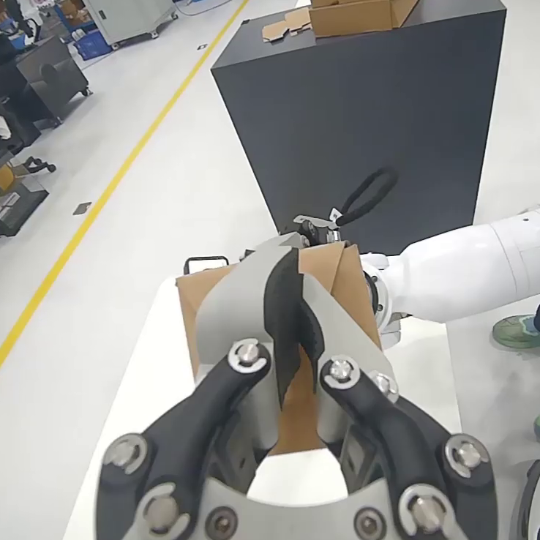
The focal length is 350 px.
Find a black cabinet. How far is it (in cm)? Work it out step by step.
Pixel: (372, 107)
Edge pixels: (245, 154), (495, 96)
Apparent span = √((495 − 245)² + (154 − 96)²) = 257 px
Physical span ≈ 73.7 cm
Distance from the camera = focal length × physical span / apparent span = 350 × 73.7 / 257 = 100.4 cm
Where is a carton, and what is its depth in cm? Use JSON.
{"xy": [347, 289], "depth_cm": 13.7}
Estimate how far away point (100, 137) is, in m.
3.210
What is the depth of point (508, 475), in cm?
95.8
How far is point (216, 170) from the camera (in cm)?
230.1
